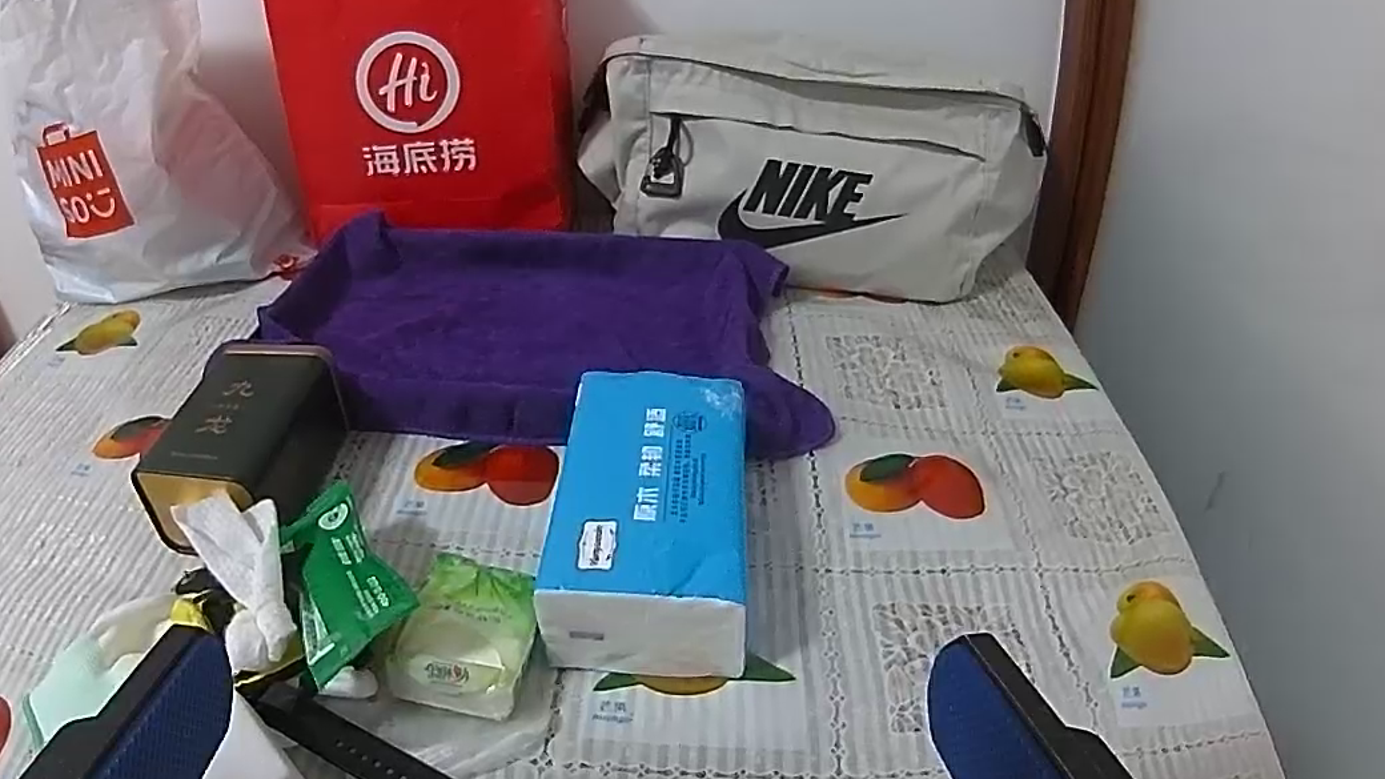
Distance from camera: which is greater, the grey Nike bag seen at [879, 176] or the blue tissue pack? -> grey Nike bag
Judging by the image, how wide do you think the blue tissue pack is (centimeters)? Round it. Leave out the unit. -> 9
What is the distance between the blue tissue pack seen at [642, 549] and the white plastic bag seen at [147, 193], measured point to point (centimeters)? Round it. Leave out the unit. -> 50
